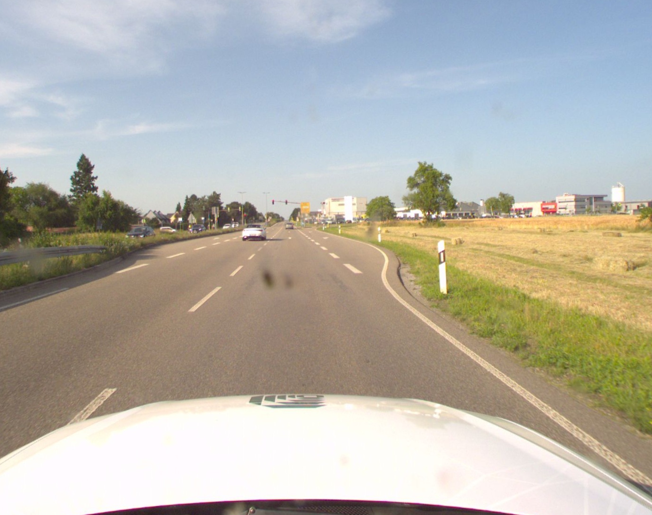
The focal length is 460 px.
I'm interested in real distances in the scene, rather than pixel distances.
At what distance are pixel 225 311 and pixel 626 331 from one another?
232 inches

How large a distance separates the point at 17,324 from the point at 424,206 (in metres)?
63.9

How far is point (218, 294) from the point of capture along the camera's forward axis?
31.4ft

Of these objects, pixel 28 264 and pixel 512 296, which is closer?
pixel 512 296

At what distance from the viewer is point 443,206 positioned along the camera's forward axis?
6264cm

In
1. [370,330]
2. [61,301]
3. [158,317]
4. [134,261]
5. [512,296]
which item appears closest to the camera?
[370,330]

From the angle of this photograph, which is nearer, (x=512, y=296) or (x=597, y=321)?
(x=597, y=321)

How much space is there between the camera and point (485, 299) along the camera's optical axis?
29.7 feet

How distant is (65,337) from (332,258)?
13767 millimetres

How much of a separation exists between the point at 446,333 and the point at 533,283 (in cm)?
751

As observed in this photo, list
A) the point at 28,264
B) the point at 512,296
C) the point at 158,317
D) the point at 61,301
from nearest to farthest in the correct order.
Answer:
the point at 158,317 → the point at 61,301 → the point at 512,296 → the point at 28,264

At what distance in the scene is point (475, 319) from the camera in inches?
285

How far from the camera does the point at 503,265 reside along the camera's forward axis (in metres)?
17.1

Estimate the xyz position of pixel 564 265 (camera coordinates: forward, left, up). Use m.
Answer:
(17.00, -8.22, -0.20)

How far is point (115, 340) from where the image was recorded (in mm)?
5785

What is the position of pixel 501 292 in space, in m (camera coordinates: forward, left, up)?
(10.34, -3.70, -0.71)

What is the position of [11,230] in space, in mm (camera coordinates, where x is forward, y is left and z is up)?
(47191, 34928, 2916)

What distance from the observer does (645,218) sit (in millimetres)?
34300

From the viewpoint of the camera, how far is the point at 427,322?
7105 mm

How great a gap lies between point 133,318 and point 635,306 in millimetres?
9209

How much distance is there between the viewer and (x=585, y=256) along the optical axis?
18.6 meters

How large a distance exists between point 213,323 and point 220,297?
245 cm

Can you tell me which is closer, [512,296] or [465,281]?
[512,296]
